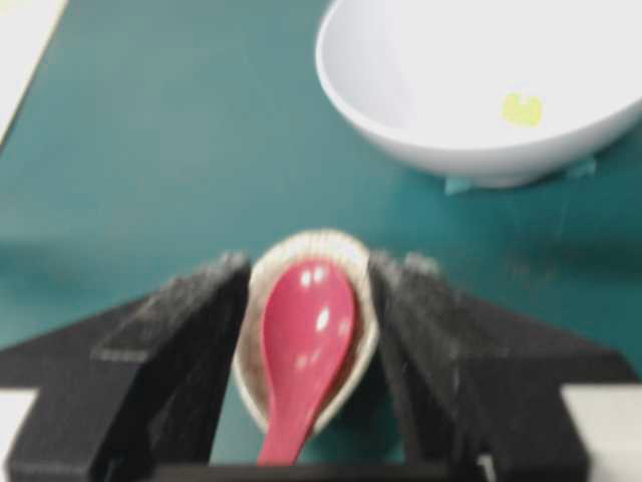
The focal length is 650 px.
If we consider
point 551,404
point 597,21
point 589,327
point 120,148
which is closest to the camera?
point 551,404

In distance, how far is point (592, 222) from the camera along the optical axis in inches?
10.85

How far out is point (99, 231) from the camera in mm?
364

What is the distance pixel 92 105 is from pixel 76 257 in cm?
13.2

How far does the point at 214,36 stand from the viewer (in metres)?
0.446

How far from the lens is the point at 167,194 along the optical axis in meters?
0.366

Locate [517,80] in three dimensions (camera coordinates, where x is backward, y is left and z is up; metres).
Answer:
(-0.310, -0.095, 0.081)

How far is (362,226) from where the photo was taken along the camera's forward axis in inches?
12.25

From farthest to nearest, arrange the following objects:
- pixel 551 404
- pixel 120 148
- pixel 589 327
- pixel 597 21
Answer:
pixel 120 148 > pixel 597 21 > pixel 589 327 > pixel 551 404

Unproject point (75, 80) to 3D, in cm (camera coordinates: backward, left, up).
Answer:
(-46.5, 17.2, 12.1)

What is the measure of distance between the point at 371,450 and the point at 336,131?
0.179 m

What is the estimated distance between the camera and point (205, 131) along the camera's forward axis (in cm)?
38.8

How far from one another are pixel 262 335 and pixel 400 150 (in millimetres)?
94

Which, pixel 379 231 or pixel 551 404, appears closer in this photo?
pixel 551 404

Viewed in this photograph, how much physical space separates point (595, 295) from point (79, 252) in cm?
26.1

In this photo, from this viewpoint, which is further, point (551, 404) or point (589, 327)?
point (589, 327)

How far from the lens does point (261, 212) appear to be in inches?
13.24

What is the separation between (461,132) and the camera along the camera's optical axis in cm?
30.2

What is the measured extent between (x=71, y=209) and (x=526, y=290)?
0.260m

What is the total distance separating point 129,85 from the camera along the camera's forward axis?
0.440 meters

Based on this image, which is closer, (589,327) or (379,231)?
(589,327)

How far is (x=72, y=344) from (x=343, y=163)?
25.8 centimetres

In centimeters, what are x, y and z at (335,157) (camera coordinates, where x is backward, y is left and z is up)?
(-34.4, -1.0, 4.9)
